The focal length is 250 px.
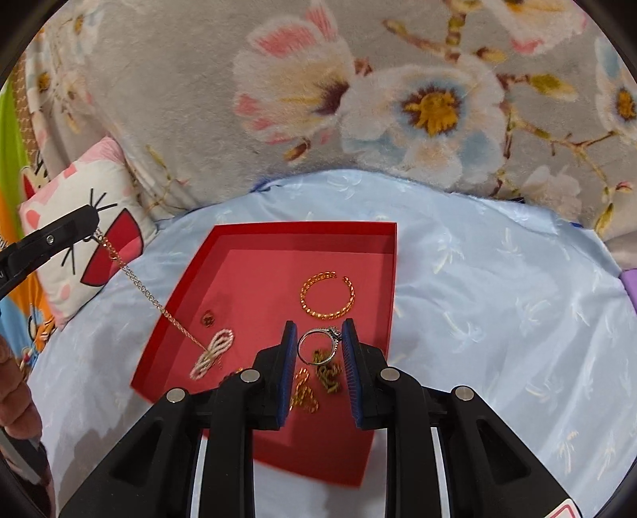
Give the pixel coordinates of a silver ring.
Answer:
(317,346)

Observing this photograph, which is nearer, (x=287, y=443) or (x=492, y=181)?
(x=287, y=443)

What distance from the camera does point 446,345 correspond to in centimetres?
21.0

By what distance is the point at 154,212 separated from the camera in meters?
0.518

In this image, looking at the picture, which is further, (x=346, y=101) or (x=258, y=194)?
(x=258, y=194)

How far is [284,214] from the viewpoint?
13.62 inches

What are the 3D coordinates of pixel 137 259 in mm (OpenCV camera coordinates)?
(-359, -16, 389)

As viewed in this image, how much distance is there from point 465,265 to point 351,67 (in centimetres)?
25.5

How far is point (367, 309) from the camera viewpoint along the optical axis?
246 millimetres

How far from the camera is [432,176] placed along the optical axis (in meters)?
0.300

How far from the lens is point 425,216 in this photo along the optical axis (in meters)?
0.277

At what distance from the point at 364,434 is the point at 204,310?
0.238 meters

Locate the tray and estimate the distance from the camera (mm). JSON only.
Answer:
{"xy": [247, 239], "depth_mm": 326}

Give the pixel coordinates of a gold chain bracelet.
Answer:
[327,299]

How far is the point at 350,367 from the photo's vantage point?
89 millimetres

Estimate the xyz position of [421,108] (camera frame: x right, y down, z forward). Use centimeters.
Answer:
(11.7, -18.4, 22.4)

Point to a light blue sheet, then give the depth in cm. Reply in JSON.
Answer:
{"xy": [498, 319], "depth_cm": 20.3}

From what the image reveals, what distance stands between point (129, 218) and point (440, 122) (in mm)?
594

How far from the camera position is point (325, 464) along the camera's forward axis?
158 millimetres

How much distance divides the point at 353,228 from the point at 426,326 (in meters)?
0.130

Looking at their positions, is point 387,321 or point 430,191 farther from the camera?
point 430,191
